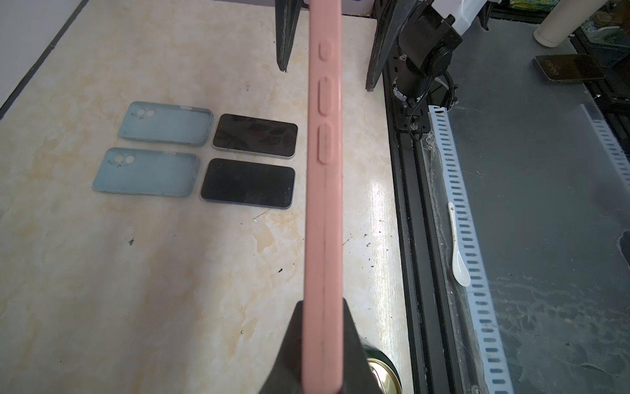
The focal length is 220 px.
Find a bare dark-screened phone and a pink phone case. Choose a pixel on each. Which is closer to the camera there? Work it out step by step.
Bare dark-screened phone: pixel (569, 69), depth ≈ 54.3 cm
Pink phone case: pixel (322, 324), depth ≈ 5.8 cm
Comparison: 5.8 < 54.3
Closer to the camera: pink phone case
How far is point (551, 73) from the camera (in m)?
0.534
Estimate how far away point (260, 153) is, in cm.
39.5
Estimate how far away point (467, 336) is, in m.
0.311
